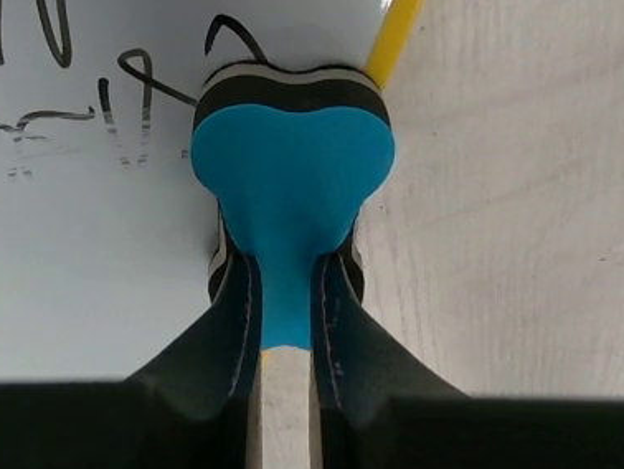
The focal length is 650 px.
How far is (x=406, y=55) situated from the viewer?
13.7cm

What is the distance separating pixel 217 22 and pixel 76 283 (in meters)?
0.091

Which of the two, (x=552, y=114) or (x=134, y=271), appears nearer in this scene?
(x=552, y=114)

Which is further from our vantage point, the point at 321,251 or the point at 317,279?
the point at 321,251

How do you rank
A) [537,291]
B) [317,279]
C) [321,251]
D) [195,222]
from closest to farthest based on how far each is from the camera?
[317,279] → [321,251] → [195,222] → [537,291]

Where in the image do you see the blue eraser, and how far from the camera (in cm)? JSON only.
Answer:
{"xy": [294, 162], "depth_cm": 13.3}

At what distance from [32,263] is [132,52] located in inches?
2.89

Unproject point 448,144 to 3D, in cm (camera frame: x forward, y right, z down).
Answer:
(15.4, 3.3, -2.2)

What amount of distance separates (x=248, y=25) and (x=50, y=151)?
5.9 cm

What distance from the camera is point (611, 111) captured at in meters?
0.151

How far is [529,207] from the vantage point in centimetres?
17.0

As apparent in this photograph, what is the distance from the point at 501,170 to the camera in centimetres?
16.1

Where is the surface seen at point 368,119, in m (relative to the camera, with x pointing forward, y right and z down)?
(0.128, 0.011, -0.023)

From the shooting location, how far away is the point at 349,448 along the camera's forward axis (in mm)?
46

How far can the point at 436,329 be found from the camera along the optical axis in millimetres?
202

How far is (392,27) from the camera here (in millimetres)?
131

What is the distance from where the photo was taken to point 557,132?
0.154 m
